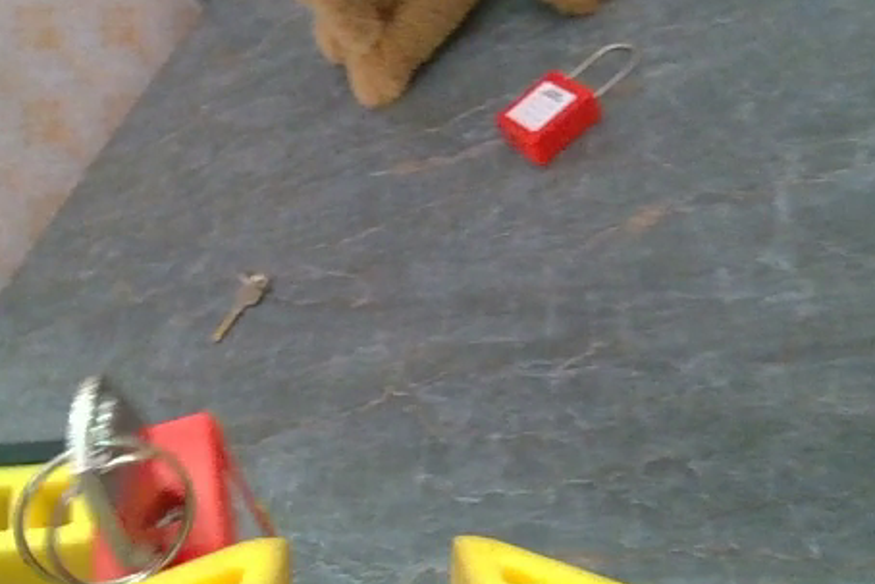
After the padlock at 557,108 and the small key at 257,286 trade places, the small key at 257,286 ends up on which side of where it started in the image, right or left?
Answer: right
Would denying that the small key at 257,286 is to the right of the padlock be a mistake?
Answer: no
